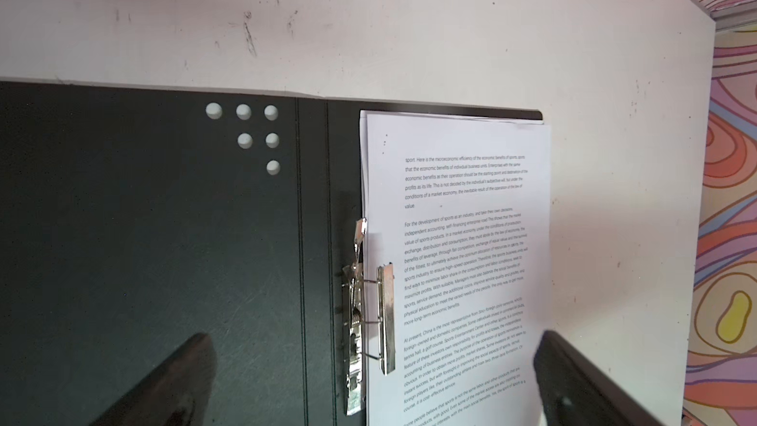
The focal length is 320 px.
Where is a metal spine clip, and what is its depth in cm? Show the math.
Location: (355, 279)
Edge pixels: (345, 317), (393, 316)
Span in the image = sqrt((393 - 345)^2 + (317 - 316)^2) = 48 px
True span: about 3.2 cm
Depth = focal length * true span / span in the image = 320 * 3.2 / 48 = 21.3 cm
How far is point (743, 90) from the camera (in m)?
0.60
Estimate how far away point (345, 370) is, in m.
0.22
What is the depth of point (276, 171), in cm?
19.1
